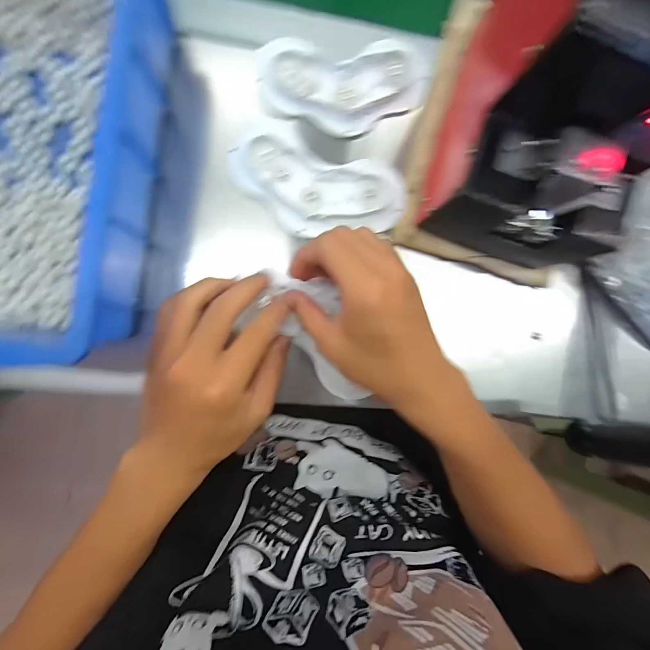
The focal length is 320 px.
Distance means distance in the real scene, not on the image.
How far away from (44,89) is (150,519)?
332 millimetres

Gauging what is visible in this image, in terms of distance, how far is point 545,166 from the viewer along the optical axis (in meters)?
0.20

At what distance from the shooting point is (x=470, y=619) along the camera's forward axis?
20.8 cm

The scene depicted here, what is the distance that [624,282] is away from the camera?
301 mm

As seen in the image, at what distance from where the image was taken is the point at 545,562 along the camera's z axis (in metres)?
0.25

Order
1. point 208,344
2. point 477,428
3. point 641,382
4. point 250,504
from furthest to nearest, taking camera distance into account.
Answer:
point 641,382 → point 250,504 → point 477,428 → point 208,344

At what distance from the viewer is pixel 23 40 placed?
0.24 m

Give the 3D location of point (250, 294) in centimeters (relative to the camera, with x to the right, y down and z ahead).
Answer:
(-5.6, -2.3, 24.2)

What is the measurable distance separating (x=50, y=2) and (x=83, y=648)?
1.475 ft

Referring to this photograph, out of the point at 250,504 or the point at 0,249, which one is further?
the point at 250,504

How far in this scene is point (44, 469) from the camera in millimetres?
1308

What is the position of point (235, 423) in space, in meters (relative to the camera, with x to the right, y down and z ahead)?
(-0.062, 0.069, 0.225)

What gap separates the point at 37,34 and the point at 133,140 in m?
0.12

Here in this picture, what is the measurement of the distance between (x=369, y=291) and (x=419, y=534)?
0.22m

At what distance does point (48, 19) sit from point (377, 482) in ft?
1.52

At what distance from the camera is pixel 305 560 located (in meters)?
0.25

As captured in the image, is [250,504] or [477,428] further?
[250,504]

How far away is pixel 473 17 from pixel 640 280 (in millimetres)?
276

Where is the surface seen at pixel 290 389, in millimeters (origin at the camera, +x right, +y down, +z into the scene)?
(-33, 63, 316)

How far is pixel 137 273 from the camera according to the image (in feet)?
0.83

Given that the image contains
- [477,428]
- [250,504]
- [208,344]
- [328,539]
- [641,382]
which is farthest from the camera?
[641,382]

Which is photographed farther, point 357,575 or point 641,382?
point 641,382

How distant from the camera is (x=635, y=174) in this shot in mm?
227
